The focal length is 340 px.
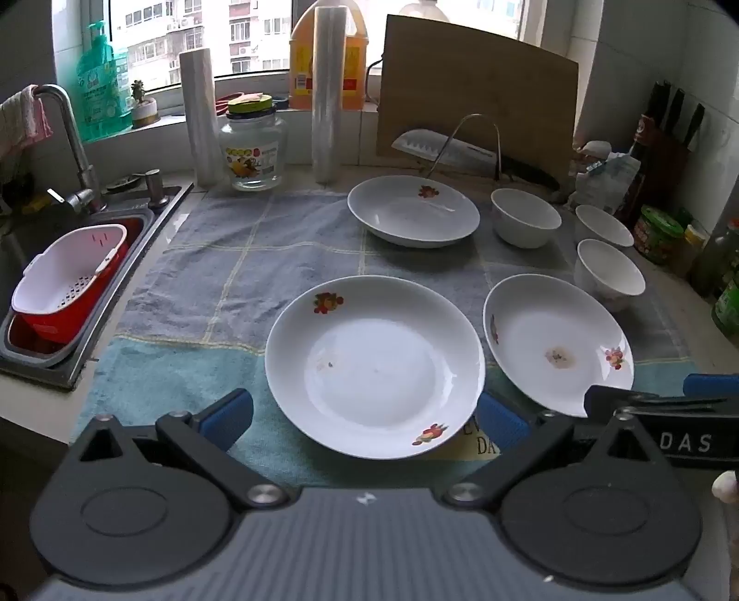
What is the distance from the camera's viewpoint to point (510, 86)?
45.0 cm

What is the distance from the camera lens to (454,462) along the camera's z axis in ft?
0.800

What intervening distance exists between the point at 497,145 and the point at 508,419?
0.519 metres

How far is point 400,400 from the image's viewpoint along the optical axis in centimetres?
27.5

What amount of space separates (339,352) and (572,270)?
36.1 centimetres

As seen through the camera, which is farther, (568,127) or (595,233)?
(568,127)

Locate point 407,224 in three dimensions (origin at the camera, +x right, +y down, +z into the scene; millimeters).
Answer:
(58, -118, 467)

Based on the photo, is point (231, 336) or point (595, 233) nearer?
point (231, 336)

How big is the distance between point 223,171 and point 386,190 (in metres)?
0.302

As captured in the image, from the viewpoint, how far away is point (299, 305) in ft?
1.018

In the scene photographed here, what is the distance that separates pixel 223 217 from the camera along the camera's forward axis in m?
0.461

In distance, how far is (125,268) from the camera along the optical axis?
1.204 ft

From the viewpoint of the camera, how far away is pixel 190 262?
386 millimetres

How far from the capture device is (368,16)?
455 mm

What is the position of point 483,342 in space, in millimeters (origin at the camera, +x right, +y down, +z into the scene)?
(120, 34, 333)

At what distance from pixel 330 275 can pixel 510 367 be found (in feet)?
0.704

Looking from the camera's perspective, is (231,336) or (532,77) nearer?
(231,336)
